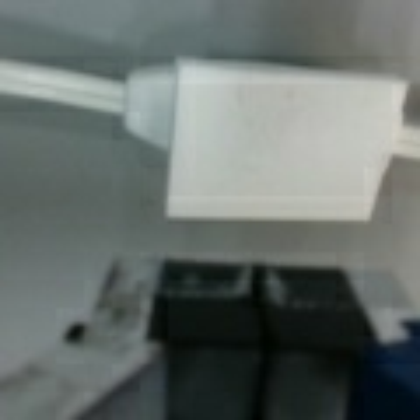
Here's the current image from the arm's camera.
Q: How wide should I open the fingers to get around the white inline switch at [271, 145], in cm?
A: 3.1 centimetres
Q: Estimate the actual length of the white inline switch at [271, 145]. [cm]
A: 4.8 centimetres
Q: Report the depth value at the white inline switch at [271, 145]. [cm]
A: 10.2 centimetres
